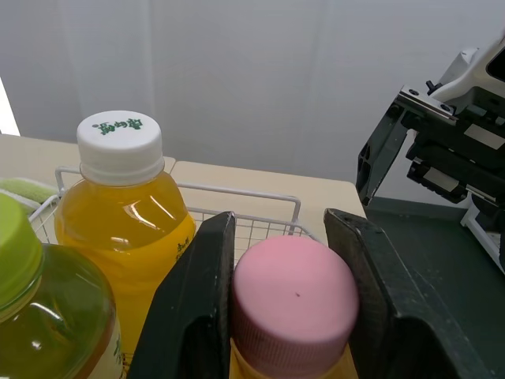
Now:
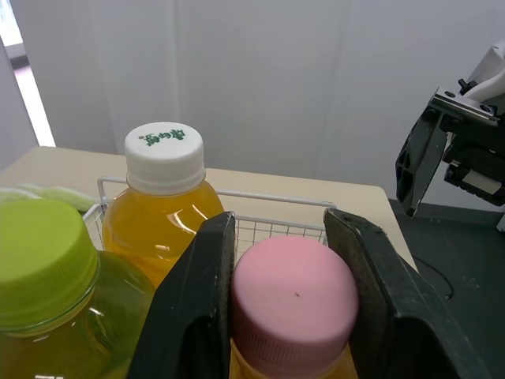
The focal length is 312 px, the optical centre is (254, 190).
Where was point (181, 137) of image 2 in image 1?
[138, 127]
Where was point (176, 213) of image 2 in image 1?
[133, 204]
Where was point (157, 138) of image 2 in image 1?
[112, 127]
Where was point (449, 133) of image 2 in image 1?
[412, 130]
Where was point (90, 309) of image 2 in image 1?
[34, 304]
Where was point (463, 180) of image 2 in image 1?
[424, 177]
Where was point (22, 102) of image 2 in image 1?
out of view
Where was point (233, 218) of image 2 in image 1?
on the gripper
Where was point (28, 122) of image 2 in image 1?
out of view
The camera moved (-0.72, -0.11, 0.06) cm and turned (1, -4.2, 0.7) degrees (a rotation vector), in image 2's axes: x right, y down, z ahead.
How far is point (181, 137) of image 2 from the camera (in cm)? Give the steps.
Match in image 1: (138, 127)
Lens distortion: small
With the camera's turn undone = (138, 127) rotated by (-1, 4.2, -0.7) degrees = (163, 135)
Parallax in x = 163 - 181 = -18 px
Pixels from centre = 163 - 254 = -91 px
Depth = (focal length * move right - pixels from centre * move ahead) / parallax = (312 * (-0.72) - (-91) * 0.06) / (-18) = (-224.64 - (-5.46)) / (-18) = -219.18 / (-18) = 12.2 cm
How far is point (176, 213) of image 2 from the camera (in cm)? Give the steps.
Match in image 1: (133, 204)
Lens distortion: small
With the camera's turn undone = (133, 204) rotated by (-1, 4.2, -0.7) degrees = (159, 210)
Parallax in x = 159 - 176 = -17 px
Pixels from centre = 159 - 254 = -95 px
Depth = (focal length * move right - pixels from centre * move ahead) / parallax = (312 * (-0.72) - (-95) * 0.06) / (-17) = (-224.64 - (-5.7)) / (-17) = -218.94 / (-17) = 12.9 cm
